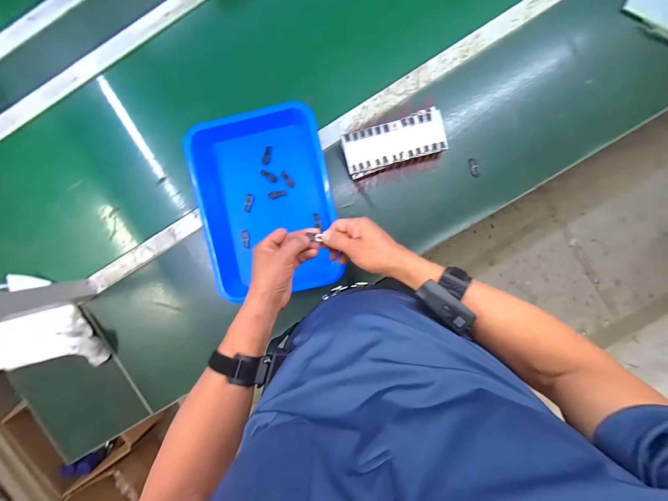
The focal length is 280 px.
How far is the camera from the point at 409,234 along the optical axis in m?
0.61

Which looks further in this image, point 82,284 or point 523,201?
point 523,201

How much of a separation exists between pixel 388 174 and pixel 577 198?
47.16 inches

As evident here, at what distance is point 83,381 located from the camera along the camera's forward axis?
0.65 metres

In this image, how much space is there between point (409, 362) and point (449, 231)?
0.40 meters

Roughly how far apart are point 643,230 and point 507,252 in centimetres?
60.8

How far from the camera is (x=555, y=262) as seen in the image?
1.30 m

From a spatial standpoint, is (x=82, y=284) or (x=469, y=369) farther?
(x=82, y=284)

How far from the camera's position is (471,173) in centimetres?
58.8

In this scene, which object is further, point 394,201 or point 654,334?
point 654,334

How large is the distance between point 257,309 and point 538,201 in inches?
57.45

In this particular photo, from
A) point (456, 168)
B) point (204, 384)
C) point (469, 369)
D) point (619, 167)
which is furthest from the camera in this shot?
point (619, 167)

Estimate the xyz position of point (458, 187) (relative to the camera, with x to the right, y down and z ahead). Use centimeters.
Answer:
(26.1, -13.1, 59.3)

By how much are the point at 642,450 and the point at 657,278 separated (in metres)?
1.69

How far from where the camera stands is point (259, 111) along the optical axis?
0.57m

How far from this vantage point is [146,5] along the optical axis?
29.30 inches

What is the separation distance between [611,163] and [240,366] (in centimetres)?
161.6

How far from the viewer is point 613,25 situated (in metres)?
0.55

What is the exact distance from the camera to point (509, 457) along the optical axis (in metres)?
0.17

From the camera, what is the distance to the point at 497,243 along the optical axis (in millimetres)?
1308

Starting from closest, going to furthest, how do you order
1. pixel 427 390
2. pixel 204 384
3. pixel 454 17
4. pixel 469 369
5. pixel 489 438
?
pixel 489 438 → pixel 427 390 → pixel 469 369 → pixel 204 384 → pixel 454 17

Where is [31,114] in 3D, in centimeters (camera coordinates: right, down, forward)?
(-69.2, -31.2, 64.6)

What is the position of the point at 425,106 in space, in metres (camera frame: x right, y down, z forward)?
(0.186, -0.292, 0.572)
